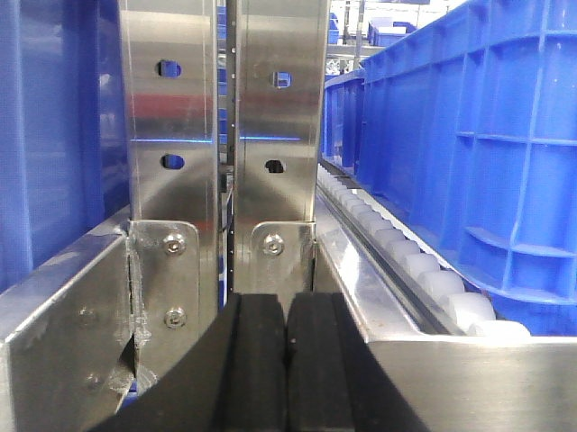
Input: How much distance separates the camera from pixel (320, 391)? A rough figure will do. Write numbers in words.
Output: Seven centimetres
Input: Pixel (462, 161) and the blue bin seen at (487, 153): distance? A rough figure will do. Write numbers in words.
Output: Three centimetres
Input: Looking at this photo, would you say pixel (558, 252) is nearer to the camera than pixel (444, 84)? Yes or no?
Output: Yes
